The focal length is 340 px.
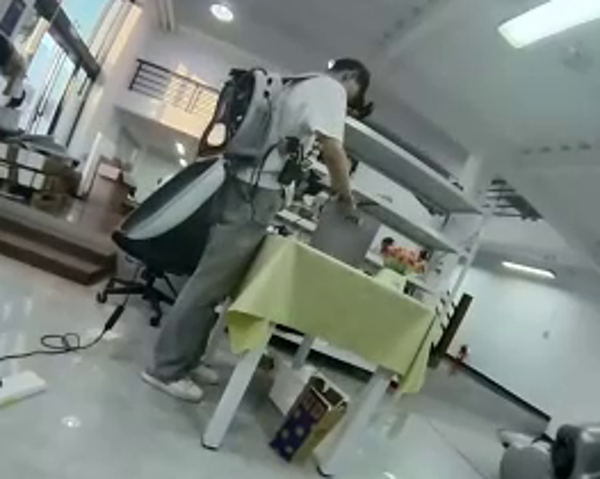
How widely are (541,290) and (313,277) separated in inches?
248.56

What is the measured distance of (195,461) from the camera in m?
0.884

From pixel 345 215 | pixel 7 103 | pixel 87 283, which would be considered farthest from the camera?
pixel 7 103

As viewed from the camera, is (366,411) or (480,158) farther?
(480,158)

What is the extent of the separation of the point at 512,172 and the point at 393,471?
3.500 meters

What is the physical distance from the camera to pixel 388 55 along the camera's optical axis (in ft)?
9.837

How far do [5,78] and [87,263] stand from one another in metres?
2.667

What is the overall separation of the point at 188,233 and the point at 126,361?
1.126m

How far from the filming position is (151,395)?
1154mm

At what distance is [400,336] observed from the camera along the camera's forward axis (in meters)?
1.121

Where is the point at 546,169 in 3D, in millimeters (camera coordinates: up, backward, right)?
(811, -3338, 2497)

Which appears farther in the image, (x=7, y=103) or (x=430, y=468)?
(x=7, y=103)

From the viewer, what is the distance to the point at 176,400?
1211mm

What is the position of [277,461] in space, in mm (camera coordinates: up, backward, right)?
(-809, -1092, -64)

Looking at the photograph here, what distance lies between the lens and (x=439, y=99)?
3430 mm

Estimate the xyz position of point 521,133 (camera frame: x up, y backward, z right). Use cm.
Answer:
(115.8, -339.5, 223.9)

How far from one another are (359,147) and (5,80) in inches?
155.26

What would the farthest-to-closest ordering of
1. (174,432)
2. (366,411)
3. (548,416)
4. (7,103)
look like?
(548,416), (7,103), (366,411), (174,432)

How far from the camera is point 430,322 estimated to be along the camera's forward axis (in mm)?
1162

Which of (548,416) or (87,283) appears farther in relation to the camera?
(548,416)

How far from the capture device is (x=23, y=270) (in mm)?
1793

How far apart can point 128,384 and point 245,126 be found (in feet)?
3.523

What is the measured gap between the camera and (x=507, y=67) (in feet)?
8.761
